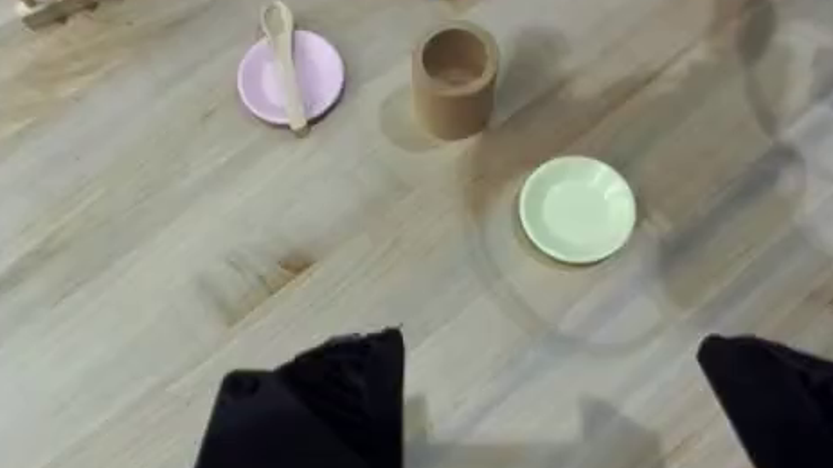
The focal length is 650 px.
Distance, the small wooden spoon at (288, 72) to the brown cup-like container at (454, 81)?
Options: 125 mm | 189 mm
=> 125 mm
How much is the width of the brown cup-like container at (454, 81)?
Options: 26 mm | 124 mm | 12 mm | 57 mm
=> 57 mm
The pale yellow-green plate at (576, 207) width?
Options: 39 mm | 82 mm | 175 mm
=> 82 mm
Checking: how far is the small wooden spoon at (288, 72) from my camera right now?
Options: 252 mm | 489 mm | 950 mm
=> 489 mm
